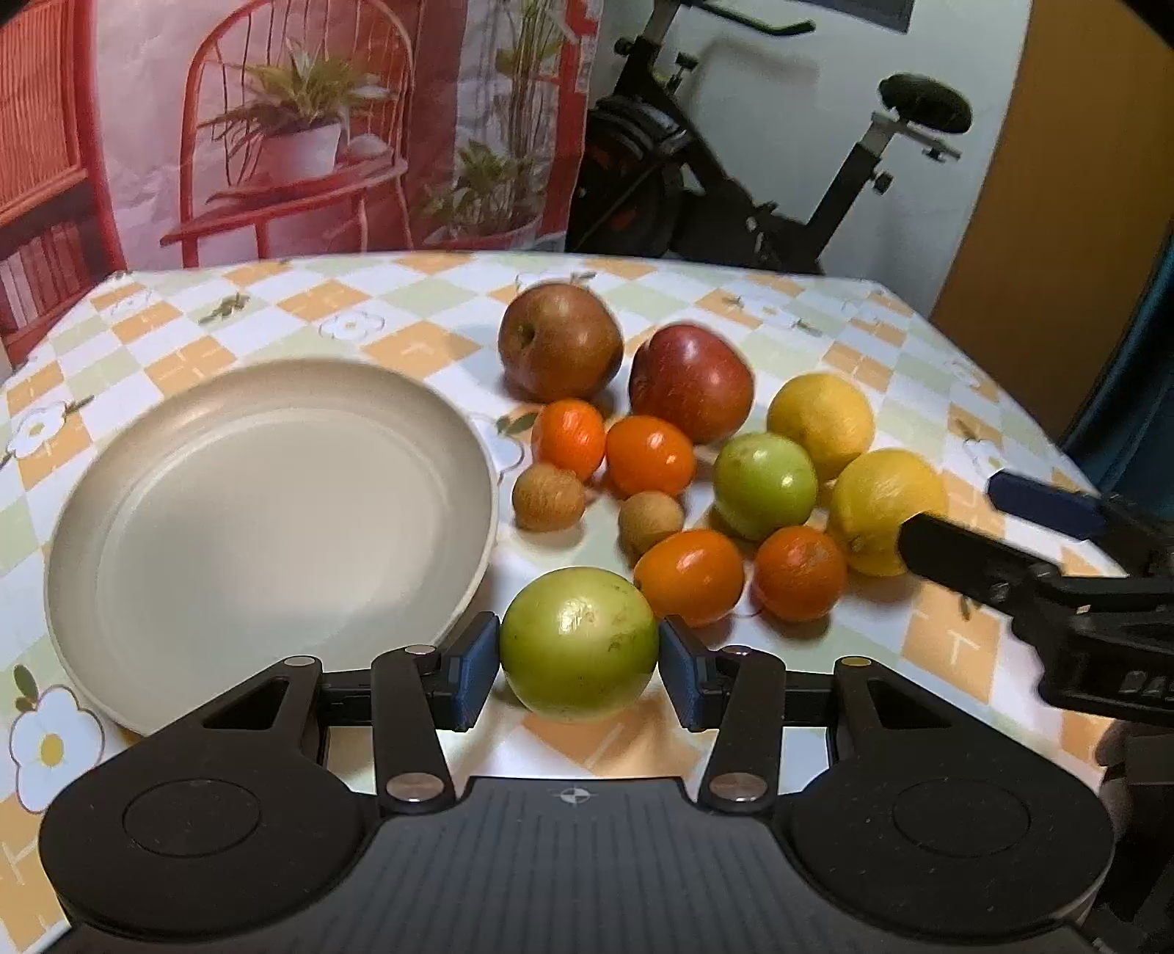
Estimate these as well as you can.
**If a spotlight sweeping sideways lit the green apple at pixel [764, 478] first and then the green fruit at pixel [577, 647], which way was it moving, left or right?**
Left

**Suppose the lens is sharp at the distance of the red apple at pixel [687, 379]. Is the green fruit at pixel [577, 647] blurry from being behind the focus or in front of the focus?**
In front of the focus

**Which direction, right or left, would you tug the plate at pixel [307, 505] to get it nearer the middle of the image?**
Right

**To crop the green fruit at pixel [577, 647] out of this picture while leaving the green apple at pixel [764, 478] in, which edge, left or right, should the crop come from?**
Left

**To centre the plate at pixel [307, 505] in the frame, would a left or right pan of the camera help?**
Left

